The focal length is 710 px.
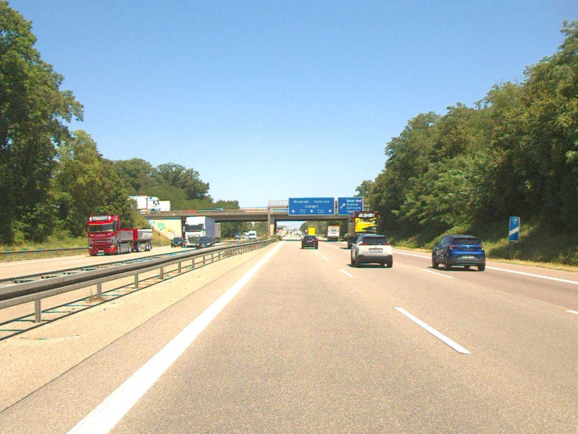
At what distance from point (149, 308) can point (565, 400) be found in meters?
9.94

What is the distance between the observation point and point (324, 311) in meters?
14.4

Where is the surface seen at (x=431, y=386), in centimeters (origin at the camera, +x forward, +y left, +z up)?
(727, -147, -168)

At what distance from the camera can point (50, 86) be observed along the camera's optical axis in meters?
80.7

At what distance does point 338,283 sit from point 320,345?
1287cm

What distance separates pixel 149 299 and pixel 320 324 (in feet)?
20.0

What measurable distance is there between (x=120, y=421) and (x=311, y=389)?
2.00m

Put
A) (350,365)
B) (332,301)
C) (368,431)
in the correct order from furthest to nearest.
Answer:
1. (332,301)
2. (350,365)
3. (368,431)

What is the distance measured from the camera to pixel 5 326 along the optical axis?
40.0 feet

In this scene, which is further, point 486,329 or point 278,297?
point 278,297

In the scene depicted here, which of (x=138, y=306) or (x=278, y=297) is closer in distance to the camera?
(x=138, y=306)

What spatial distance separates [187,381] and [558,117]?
4325 cm

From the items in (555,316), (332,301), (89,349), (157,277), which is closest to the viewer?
(89,349)

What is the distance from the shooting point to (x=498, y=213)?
66.0 metres

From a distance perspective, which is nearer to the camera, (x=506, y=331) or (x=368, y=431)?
(x=368, y=431)

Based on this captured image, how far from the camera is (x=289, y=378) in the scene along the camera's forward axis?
25.3ft

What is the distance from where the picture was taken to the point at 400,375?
770cm

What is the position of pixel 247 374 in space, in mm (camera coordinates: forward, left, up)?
(8012, 469, -1700)

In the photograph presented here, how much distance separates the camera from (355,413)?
6.17m

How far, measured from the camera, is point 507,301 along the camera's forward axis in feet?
55.8

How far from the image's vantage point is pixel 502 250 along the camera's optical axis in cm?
5190

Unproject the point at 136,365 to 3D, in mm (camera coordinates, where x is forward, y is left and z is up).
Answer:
(8488, 1817, -1693)

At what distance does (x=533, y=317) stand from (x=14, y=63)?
7372 cm
